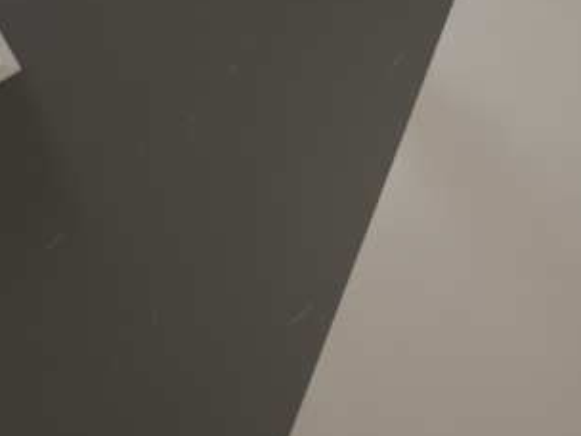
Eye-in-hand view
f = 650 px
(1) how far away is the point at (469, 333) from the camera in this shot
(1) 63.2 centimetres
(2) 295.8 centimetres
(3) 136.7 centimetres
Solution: 3
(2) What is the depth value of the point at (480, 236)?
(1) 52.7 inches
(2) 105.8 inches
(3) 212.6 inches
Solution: 1
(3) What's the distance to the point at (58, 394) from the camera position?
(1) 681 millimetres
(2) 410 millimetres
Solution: 2
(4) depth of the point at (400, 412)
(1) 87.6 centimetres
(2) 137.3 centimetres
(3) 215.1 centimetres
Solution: 2
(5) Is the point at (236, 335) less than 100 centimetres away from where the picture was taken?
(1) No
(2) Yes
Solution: 2
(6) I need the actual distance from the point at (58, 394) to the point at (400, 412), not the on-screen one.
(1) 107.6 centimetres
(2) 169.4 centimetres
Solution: 1
